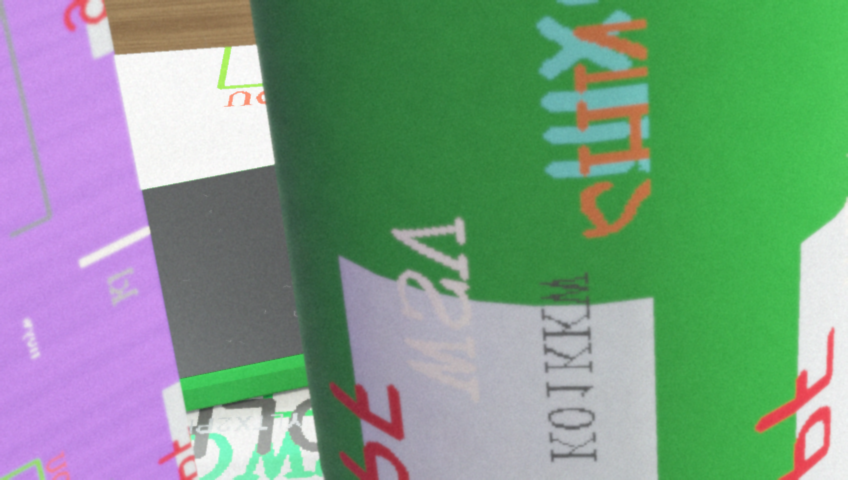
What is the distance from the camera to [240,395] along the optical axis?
394 mm

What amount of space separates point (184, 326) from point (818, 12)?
19.6 centimetres

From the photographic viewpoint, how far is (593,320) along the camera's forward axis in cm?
25.5

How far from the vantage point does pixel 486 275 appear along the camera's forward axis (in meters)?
0.253

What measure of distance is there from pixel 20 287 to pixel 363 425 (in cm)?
7.3

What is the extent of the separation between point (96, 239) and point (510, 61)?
0.053 m

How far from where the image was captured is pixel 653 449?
268mm

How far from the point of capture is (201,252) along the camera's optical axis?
42.8 centimetres

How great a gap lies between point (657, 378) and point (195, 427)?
0.152 m

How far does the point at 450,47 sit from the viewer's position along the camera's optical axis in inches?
9.26

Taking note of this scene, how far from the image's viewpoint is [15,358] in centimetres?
22.8

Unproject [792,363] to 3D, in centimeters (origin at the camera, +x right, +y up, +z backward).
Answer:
(5.1, -1.7, -27.1)

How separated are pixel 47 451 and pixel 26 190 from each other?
36 millimetres

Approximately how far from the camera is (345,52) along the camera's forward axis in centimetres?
24.5

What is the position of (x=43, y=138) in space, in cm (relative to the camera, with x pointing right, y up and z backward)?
(-4.3, 1.1, -21.9)

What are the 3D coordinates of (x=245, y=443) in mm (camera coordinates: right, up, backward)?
(-35, -40, -386)

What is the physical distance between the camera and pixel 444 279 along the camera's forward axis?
0.256 meters

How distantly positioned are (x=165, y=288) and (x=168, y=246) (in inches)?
0.63

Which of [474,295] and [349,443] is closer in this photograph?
[474,295]

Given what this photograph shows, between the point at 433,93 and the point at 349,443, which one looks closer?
the point at 433,93

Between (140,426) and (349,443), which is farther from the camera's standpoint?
(349,443)
